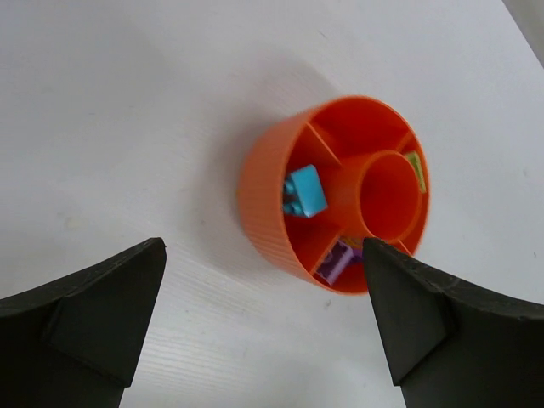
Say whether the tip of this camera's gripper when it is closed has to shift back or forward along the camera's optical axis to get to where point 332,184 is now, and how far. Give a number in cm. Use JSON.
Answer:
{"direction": "forward", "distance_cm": 8.2}

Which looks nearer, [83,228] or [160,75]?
[83,228]

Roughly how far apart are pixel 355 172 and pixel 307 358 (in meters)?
0.220

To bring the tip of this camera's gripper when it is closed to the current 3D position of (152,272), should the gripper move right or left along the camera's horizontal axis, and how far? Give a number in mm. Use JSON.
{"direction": "left", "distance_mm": 45}

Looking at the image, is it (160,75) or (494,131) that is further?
(494,131)

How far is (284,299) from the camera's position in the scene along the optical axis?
32.8cm

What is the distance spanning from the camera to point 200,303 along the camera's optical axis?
28.5 centimetres

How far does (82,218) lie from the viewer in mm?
239

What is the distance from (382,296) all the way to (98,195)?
0.213 metres

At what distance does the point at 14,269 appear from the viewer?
22.1 centimetres

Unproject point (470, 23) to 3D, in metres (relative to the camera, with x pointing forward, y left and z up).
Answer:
(0.458, -0.273, 0.258)

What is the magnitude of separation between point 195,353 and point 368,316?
0.669 ft

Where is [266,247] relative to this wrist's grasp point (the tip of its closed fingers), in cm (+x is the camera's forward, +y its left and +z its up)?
(9.1, 0.0, -1.2)

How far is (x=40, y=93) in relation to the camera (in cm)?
22.4

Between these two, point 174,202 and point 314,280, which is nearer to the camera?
point 314,280

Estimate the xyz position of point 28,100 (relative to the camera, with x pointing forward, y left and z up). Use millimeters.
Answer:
(221, 165, 73)

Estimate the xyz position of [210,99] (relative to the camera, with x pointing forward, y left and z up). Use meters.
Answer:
(0.282, 0.054, 0.093)

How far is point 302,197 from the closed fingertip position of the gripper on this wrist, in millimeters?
81

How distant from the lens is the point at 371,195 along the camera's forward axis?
0.885ft

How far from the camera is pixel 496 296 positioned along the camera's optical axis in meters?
0.082

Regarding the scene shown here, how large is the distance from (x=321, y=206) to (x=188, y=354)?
173 millimetres

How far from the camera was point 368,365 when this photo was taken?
0.389 metres

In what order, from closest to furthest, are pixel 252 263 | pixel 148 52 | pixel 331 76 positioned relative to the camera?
pixel 148 52
pixel 252 263
pixel 331 76

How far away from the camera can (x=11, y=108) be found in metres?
0.217

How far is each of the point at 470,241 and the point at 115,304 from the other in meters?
0.502

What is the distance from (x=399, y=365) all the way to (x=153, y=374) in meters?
0.229

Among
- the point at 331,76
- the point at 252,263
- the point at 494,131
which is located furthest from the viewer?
the point at 494,131
